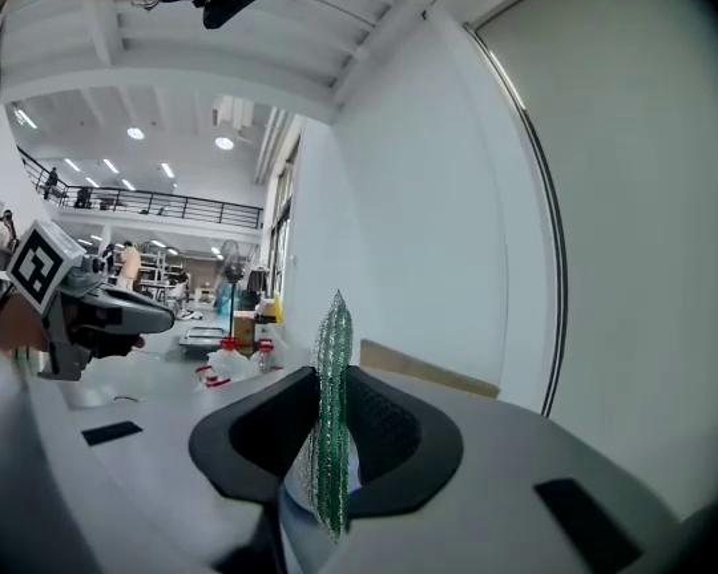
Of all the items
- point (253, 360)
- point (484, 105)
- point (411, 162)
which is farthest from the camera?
point (253, 360)

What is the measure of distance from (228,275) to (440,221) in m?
2.22

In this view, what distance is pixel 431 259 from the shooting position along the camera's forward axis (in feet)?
2.14

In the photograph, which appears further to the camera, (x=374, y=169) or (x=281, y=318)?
(x=281, y=318)

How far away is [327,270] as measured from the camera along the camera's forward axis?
1328mm

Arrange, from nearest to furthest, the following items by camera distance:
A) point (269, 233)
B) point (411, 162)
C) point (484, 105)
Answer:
point (484, 105)
point (411, 162)
point (269, 233)

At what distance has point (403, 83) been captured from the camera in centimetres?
72.5

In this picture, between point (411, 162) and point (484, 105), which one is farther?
point (411, 162)

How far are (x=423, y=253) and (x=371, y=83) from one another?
1237 mm

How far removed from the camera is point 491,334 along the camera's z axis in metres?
0.47

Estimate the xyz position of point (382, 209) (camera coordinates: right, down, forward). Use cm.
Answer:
(11.1, -35.4, 87.9)

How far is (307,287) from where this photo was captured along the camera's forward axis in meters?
1.62

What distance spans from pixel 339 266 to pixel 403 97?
3.220 feet

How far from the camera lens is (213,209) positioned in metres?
4.86

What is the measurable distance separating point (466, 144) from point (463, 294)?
1.564 feet

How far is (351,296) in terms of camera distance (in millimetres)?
1047

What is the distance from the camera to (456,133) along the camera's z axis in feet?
1.79

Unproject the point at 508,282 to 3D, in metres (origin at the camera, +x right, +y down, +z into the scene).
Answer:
(0.365, -0.004, 0.441)

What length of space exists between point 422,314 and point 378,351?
25.9 centimetres

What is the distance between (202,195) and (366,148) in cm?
616.0

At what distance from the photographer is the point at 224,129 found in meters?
3.42

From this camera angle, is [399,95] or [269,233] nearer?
[399,95]

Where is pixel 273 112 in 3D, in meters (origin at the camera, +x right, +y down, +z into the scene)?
(-1.767, -3.737, 3.133)
